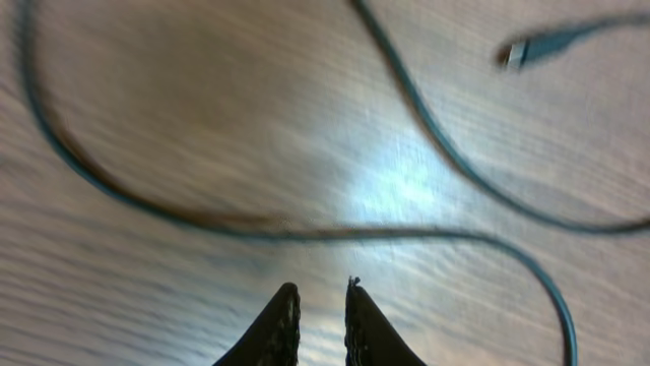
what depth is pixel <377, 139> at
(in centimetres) 14.6
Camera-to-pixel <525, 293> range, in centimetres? 16.3
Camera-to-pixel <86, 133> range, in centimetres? 13.3
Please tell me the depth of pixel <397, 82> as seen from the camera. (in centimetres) 14.4
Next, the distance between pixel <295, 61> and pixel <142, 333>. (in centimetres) 13.7
